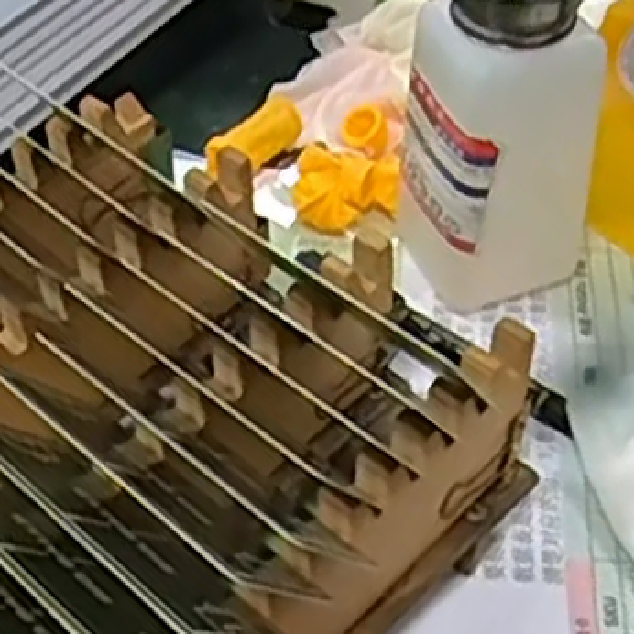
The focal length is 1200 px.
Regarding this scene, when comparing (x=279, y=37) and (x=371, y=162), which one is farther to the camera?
(x=279, y=37)

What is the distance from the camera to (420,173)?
407mm

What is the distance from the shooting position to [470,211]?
1.291ft

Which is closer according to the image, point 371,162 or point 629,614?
point 629,614

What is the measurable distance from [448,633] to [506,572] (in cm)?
2.8

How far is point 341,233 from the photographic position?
1.488 ft

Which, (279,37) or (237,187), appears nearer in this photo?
(237,187)

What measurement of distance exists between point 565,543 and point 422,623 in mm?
51

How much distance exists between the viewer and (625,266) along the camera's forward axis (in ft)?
1.45

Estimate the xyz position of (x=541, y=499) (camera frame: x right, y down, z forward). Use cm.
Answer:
(7.0, 5.7, 37.6)

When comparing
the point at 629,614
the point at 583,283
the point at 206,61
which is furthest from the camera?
the point at 206,61

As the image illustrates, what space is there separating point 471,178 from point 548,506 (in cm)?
10.6

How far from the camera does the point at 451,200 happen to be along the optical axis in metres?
0.40

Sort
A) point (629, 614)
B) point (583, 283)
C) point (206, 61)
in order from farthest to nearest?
point (206, 61) → point (583, 283) → point (629, 614)

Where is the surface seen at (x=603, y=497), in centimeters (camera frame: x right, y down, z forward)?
(8.7, 5.5, 36.7)

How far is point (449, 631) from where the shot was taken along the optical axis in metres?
0.35

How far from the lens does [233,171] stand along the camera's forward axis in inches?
14.71

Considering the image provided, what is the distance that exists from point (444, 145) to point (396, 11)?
0.14 metres

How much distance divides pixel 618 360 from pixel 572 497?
2.39 inches

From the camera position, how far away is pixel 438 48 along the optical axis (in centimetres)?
37.7

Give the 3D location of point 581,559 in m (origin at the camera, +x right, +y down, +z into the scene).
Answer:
(0.079, 0.072, 0.360)

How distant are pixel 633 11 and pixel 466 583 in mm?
196

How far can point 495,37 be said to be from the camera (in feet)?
1.18
